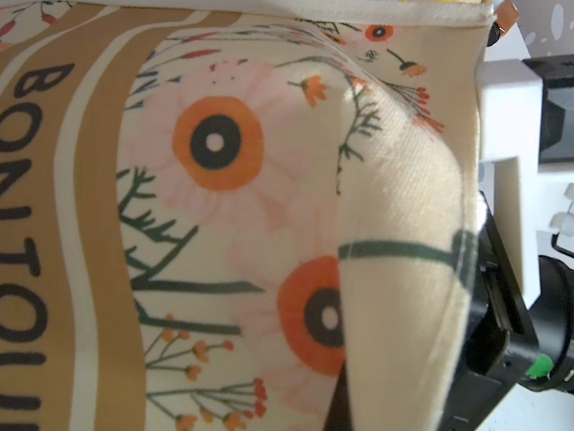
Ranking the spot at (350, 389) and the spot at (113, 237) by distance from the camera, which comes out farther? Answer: spot at (113, 237)
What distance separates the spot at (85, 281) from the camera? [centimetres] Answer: 13.2
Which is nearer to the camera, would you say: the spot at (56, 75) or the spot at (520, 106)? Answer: spot at (520, 106)
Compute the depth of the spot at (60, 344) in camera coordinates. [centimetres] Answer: 13.2
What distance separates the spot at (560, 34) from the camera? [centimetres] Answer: 63.2
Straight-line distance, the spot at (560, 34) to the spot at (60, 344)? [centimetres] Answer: 89.2
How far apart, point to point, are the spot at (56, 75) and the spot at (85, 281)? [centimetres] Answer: 8.8
